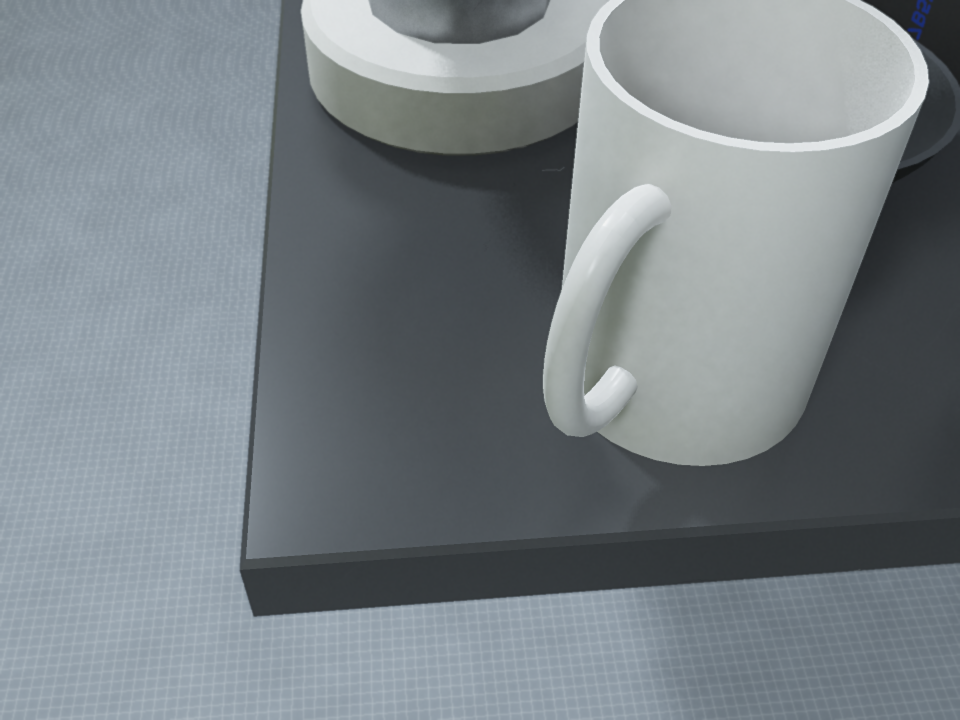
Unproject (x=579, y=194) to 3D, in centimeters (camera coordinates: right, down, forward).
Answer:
(2.6, -4.3, 27.0)

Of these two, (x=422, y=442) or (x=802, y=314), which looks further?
(x=422, y=442)

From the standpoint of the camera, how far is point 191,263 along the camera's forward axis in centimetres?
139.9

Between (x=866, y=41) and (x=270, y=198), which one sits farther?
(x=270, y=198)

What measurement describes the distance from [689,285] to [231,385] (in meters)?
1.061

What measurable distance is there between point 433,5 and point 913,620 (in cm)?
90.3

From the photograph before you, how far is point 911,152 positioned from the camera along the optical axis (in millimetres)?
381

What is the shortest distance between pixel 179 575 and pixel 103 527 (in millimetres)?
110

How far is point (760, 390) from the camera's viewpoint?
0.924 ft

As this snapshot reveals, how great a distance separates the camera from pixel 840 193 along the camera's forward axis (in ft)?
0.766

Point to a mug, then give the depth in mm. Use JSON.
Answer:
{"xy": [720, 215], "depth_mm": 236}

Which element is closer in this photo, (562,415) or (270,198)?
(562,415)

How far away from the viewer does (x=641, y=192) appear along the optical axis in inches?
9.24

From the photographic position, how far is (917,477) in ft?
0.991

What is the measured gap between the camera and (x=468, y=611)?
1.052 meters

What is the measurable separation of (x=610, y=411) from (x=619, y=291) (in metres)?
0.034

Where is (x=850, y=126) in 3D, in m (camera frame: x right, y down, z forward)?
(0.100, -0.063, 0.280)

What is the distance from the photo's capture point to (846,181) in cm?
23.1
